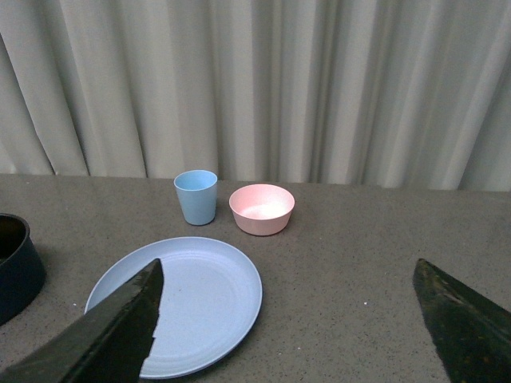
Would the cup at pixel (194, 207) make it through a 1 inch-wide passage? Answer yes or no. no
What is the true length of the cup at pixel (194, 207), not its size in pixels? roughly 4 inches
